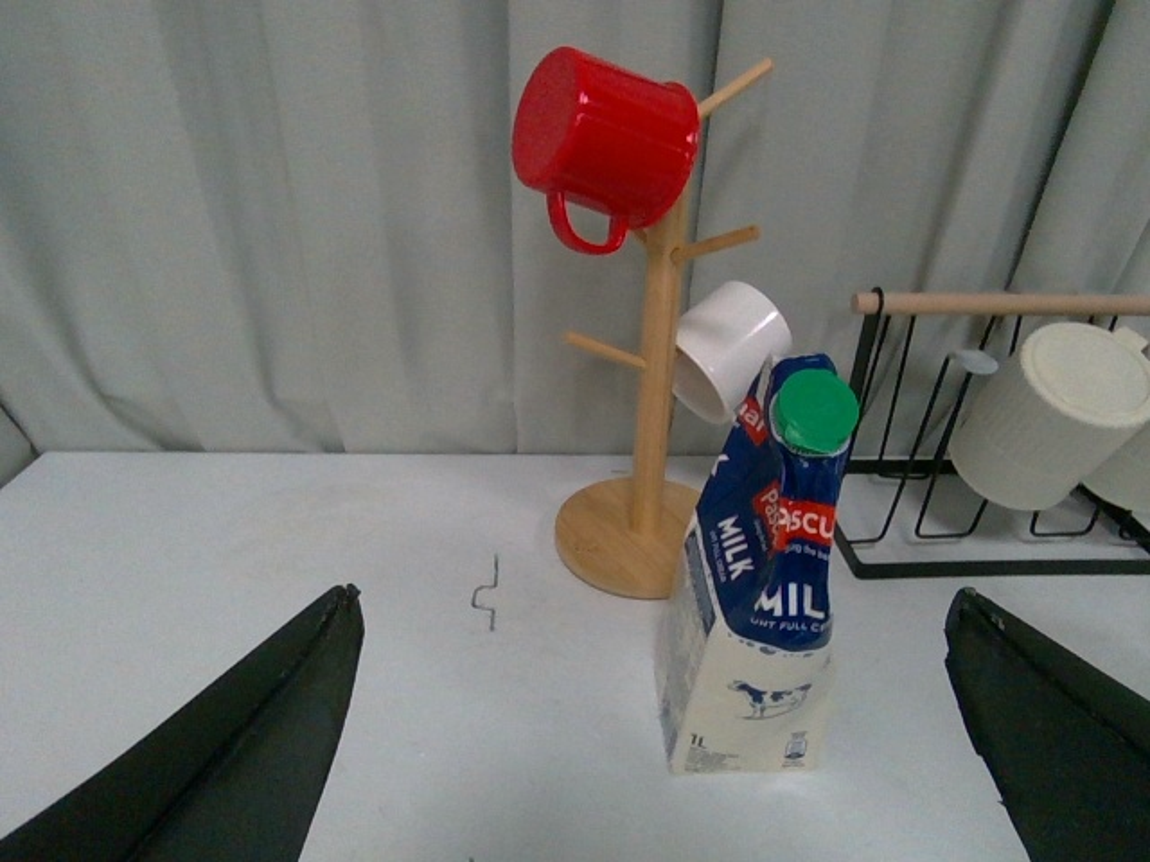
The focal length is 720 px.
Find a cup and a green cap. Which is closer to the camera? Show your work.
Cup: pixel (728, 336), depth ≈ 43.6 cm
Green cap: pixel (816, 404), depth ≈ 26.0 cm
Compare the depths: 26.0 < 43.6
Closer to the camera: green cap
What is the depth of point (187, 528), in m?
0.52
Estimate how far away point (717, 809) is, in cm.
34.3
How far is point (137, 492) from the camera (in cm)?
56.2
